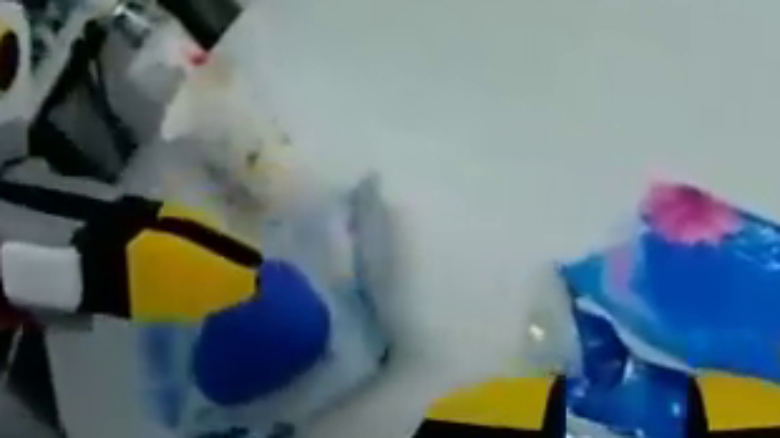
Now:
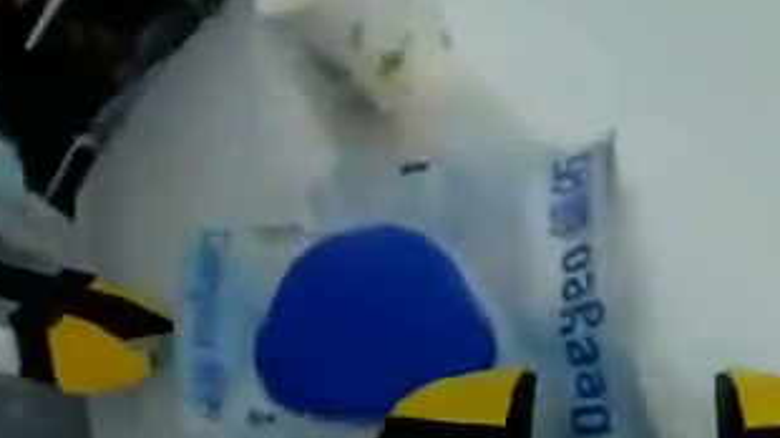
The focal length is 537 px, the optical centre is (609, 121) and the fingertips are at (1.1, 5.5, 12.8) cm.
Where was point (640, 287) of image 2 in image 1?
[403, 266]
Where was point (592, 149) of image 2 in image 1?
[360, 184]
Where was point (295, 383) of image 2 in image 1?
[223, 386]
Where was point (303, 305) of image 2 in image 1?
[222, 332]
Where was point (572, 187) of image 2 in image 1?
[354, 209]
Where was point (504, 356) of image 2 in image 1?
[334, 325]
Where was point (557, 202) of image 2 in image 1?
[348, 221]
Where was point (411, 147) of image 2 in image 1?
[273, 212]
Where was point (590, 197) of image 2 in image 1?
[359, 212]
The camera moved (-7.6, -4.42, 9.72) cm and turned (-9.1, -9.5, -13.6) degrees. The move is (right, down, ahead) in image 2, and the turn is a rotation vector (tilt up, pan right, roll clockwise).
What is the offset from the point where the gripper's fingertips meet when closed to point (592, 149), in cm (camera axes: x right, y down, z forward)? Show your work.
Same point in image 1: (360, 184)
Lens distortion: too large to triangulate
Depth by eye: about 17.2 cm
Right of the camera = (x - centre x) * depth / focal length = (592 - 609) * 17.2 / 537 = -0.5 cm
Down from the camera = (y - centre y) * depth / focal length = (149 - 121) * 17.2 / 537 = 0.9 cm
From the fingertips = (right, down, depth) - fingertips = (-0.5, 0.9, 17.2) - (1.1, 5.5, 12.8) = (-1.6, -4.6, 4.4) cm
Between the fingers? no
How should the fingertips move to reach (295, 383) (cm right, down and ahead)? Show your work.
Same point in image 1: (223, 386)
Lens distortion: significant, but it mostly cancels in the depth
With the camera's turn undone = (223, 386) rotated by (9.1, 9.5, 13.6) degrees = (325, 195)
Parallax in y = 195 - 383 = -188 px
Pixels from centre = 195 - 121 = 74 px
Depth = (focal length * move down - pixels from centre * move ahead) / parallax = (537 * (-4.42) - 74 * 9.72) / (-188) = (-2373.54 - 719.28) / (-188) = -3092.82 / (-188) = 16.5 cm
Right of the camera: about -12.3 cm
Down from the camera: about 10.3 cm
From the fingertips = (right, down, depth) - fingertips = (-12.3, 10.3, 16.5) - (1.1, 5.5, 12.8) = (-13.4, 4.8, 3.7) cm
Between the fingers? no
